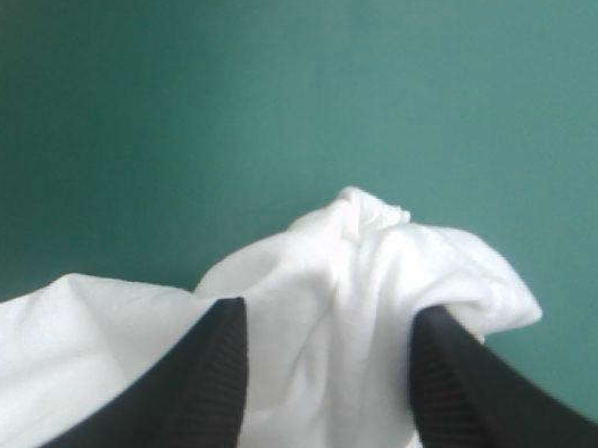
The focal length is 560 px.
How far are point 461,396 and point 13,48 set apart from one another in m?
0.182

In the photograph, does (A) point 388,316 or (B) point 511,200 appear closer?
(A) point 388,316

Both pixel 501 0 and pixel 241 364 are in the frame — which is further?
pixel 501 0

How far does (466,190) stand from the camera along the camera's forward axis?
18.1cm

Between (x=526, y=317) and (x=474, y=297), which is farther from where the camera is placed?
(x=526, y=317)

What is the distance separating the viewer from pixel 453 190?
181mm

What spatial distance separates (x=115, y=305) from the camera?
0.555ft

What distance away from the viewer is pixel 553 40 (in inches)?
7.06

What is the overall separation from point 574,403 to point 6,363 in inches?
6.81

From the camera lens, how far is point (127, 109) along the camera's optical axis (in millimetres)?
189

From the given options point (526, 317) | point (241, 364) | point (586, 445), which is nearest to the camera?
point (586, 445)

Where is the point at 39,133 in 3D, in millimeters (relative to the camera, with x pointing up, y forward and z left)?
(30, 190, 87)

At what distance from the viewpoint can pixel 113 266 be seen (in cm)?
18.7

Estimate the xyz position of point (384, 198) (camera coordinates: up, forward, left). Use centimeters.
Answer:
(0.8, 18.2, -2.8)

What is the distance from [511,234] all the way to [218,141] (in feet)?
0.327

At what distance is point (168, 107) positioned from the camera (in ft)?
0.617

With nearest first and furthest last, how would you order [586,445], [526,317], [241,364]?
[586,445] → [241,364] → [526,317]

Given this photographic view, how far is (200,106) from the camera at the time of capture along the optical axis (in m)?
0.187

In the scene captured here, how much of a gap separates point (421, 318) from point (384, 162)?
85mm

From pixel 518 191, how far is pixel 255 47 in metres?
0.099

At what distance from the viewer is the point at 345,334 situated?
0.122 metres

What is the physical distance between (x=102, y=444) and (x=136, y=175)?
127 mm

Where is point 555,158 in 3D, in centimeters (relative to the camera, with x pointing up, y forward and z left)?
(2.1, 18.0, -8.3)
